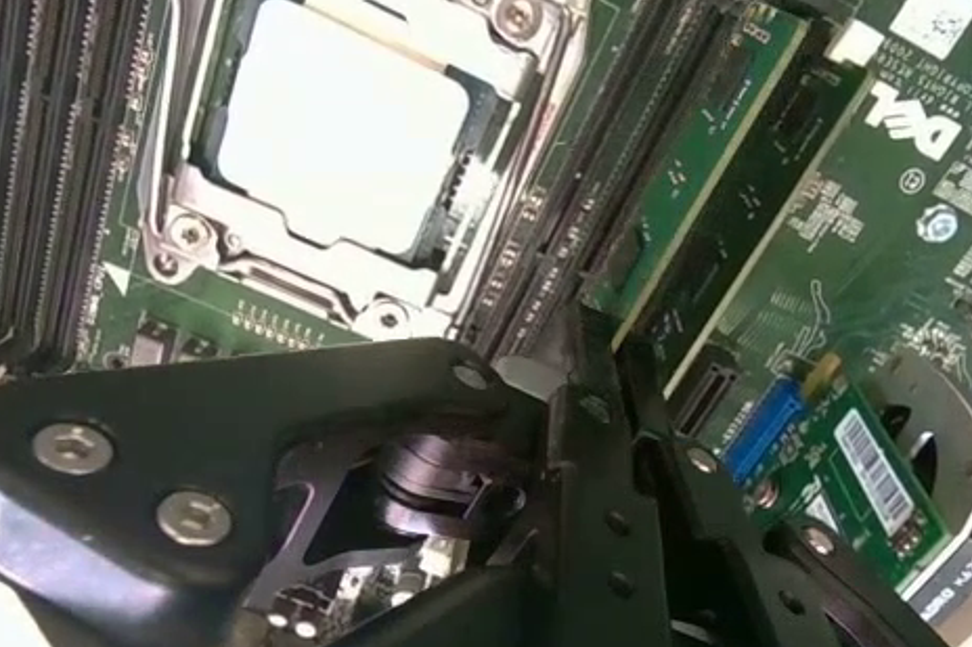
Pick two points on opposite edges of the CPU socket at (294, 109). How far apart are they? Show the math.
Actual size ~ 7.8 cm
Edges: (158, 90), (544, 144)
Size in pixels = sqrt((544 - 158)**2 + (144 - 90)**2) = 390 px
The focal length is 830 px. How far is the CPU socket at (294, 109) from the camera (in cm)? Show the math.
Distance from the camera = focal length * actual size / size in pixels = 830 * 7.8 / 390 = 16.6 cm
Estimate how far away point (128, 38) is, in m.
0.16
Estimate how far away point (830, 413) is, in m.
0.18
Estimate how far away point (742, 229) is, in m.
0.16
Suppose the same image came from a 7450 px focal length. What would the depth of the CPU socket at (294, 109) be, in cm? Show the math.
Distance from the camera = focal length * actual size / size in pixels = 7450 * 7.8 / 390 = 149.0 cm
